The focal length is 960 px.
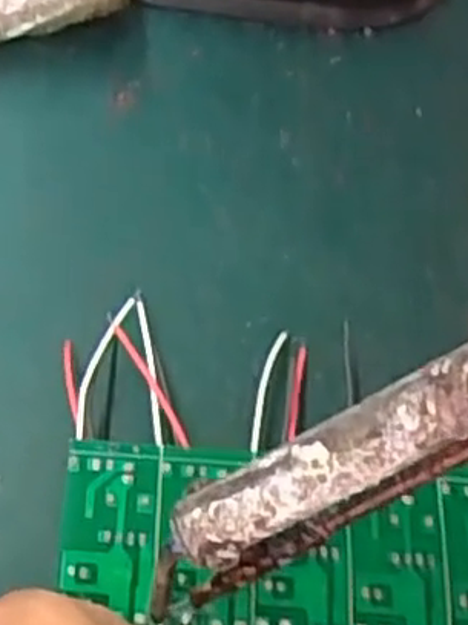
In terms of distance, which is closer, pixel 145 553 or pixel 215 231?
pixel 145 553

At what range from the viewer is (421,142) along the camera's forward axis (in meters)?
0.288

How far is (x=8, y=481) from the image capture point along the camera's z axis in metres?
0.219

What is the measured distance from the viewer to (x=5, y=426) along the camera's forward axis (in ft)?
0.739

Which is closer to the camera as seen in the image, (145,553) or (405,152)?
(145,553)

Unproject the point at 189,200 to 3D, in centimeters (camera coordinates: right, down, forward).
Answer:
(-1.2, -3.1, 26.6)

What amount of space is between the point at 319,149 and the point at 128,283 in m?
0.073

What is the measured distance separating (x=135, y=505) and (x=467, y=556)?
70 mm

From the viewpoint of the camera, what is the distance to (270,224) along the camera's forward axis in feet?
0.870

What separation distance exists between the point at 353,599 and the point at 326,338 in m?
0.067

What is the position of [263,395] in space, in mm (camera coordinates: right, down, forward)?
(7, 20, 238)

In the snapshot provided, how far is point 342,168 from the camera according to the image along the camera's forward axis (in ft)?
0.916

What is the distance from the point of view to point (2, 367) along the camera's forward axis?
0.233 m

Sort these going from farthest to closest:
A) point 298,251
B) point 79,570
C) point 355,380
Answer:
1. point 298,251
2. point 355,380
3. point 79,570

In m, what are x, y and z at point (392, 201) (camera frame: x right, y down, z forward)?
(0.045, -0.031, 0.275)

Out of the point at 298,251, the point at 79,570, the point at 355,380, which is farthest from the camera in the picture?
the point at 298,251

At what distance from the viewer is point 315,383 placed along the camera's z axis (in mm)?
240

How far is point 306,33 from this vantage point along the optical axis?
0.305 metres

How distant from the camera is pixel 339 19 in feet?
0.999

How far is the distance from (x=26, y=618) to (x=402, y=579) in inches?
3.21

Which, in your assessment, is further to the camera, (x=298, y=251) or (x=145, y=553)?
(x=298, y=251)

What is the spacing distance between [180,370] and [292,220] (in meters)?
0.058

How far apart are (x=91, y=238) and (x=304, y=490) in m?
0.112
